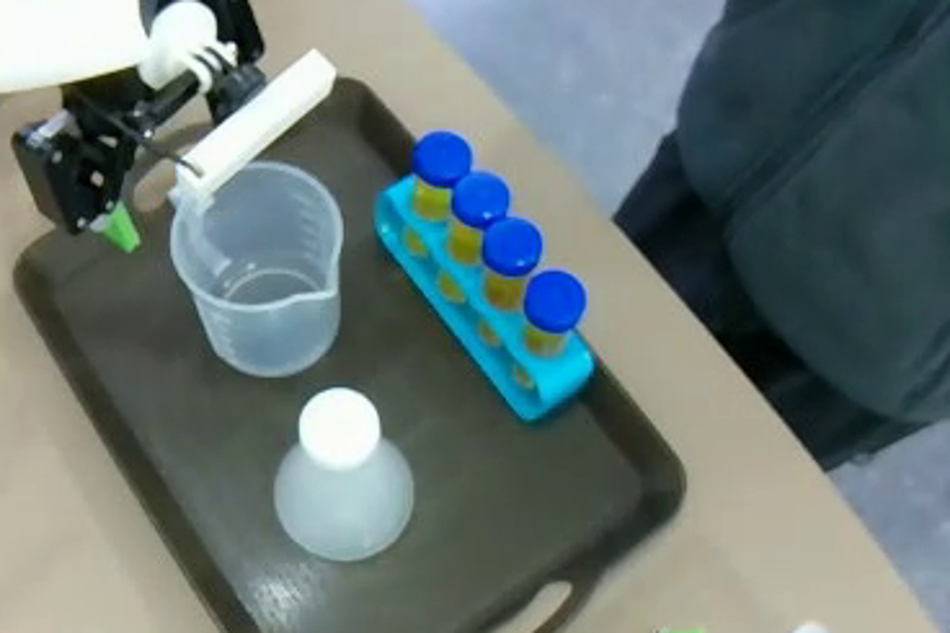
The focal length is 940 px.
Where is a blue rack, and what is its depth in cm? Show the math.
Location: (551, 383)
Opposite edges: (393, 186), (567, 398)
Apparent size = √((567 - 393)² + (398 - 186)²) = 274 px
Physical size ≈ 17.2 cm
Depth = focal length · physical size / apparent size = 940 · 17.2 / 274 = 59.0 cm
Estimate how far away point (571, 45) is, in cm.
184.4
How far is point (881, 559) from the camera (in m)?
0.566
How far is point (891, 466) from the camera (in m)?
1.519
